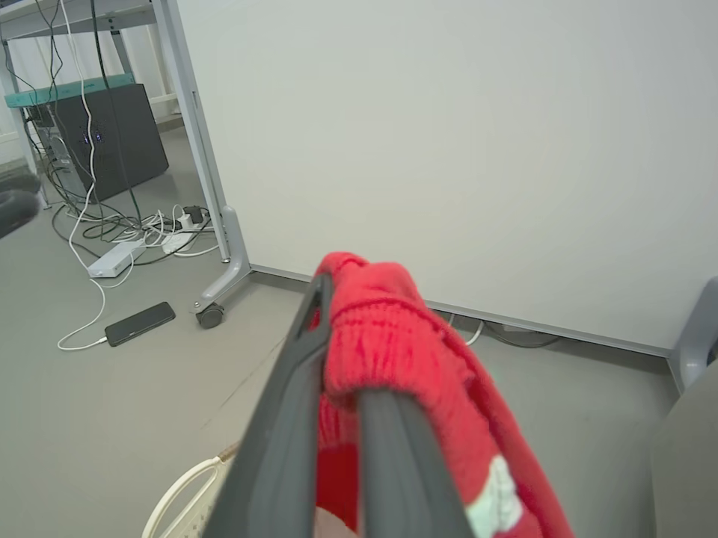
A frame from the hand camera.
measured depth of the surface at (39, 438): 636 mm
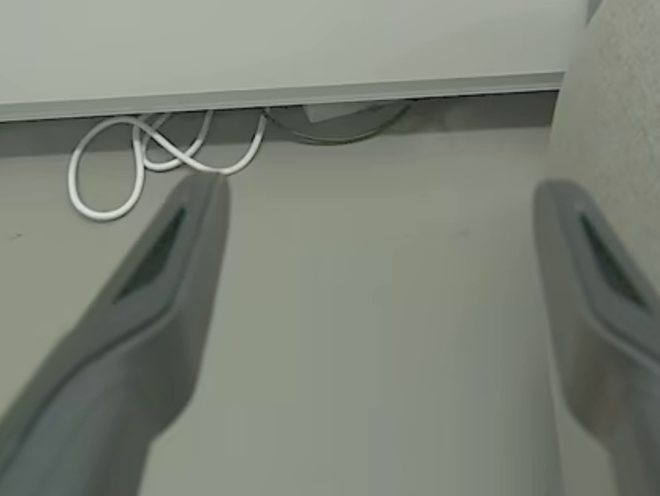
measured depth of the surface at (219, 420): 583 mm
